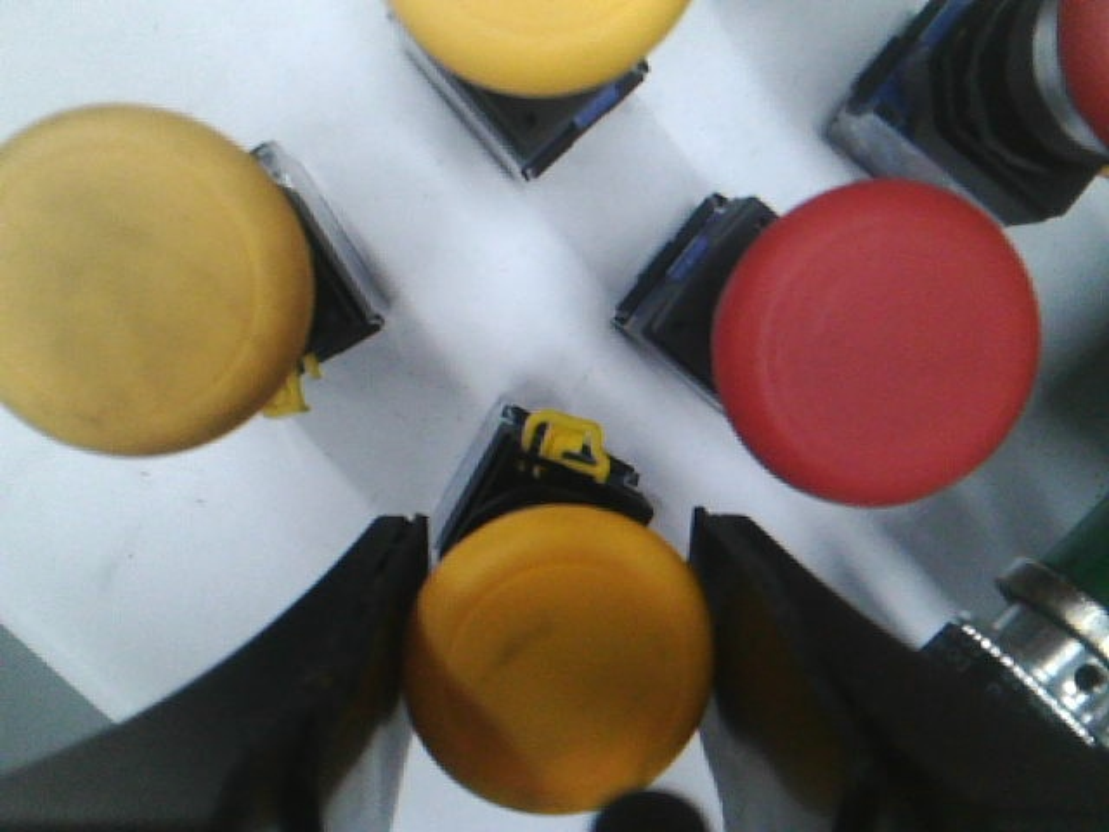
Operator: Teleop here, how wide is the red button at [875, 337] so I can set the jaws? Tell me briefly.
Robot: The physical width of the red button at [875, 337] comes out to 3.8 cm.
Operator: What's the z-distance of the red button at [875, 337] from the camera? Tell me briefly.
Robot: Seen from the camera, the red button at [875, 337] lies at a depth of 9.8 cm.
